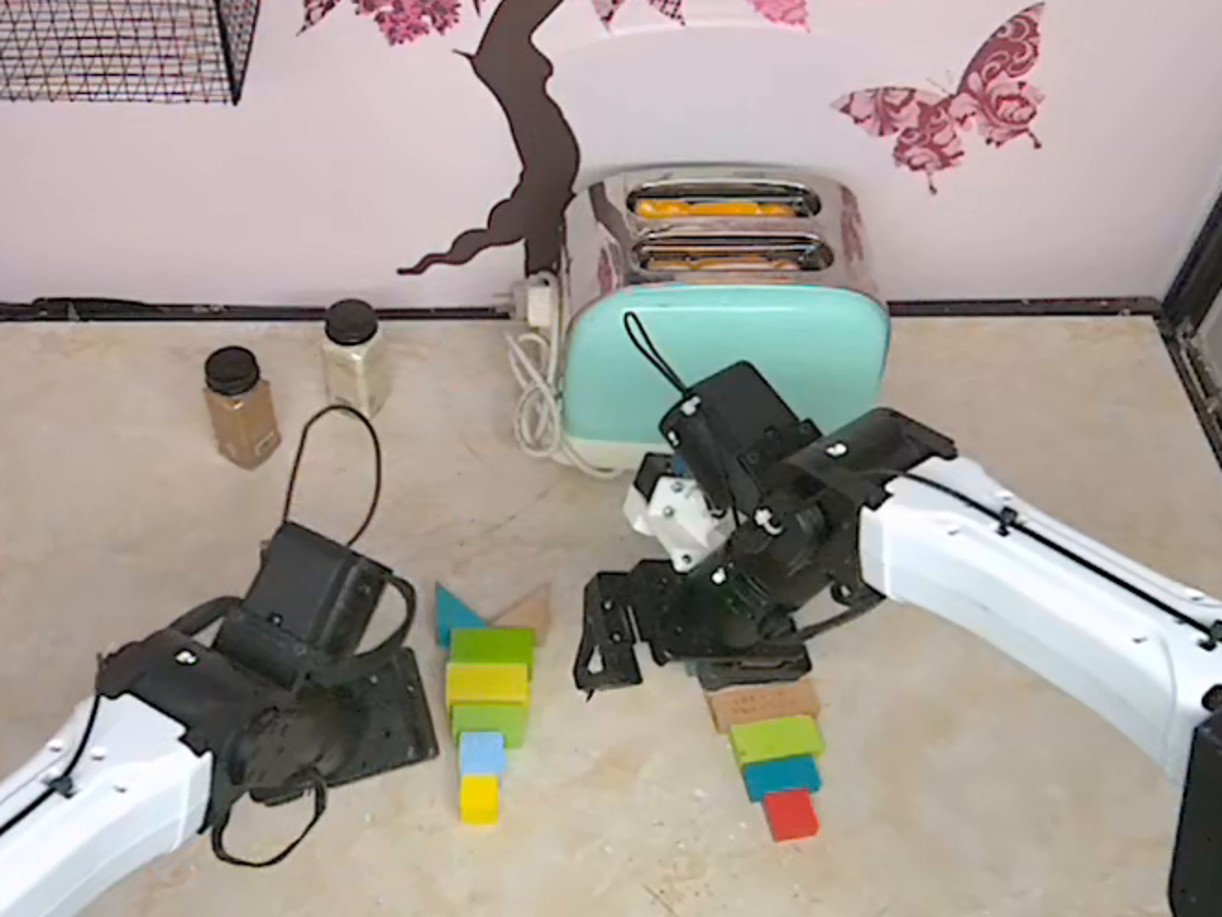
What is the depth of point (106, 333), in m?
1.236
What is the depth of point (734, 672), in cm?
79.0
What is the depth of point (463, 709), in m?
0.975
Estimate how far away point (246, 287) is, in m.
1.284
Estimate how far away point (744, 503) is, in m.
0.744
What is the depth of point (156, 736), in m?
0.567
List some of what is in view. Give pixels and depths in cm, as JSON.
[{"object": "green block", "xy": [751, 738], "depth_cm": 96.0}, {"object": "red cube", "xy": [792, 816], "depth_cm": 92.7}, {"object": "teal block", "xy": [766, 777], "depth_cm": 94.3}, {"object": "beige spice jar black lid", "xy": [355, 344], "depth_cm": 109.6}, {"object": "white toaster power cable", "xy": [540, 409], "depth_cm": 108.1}, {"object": "brown spice jar black lid", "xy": [248, 437], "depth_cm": 109.6}]
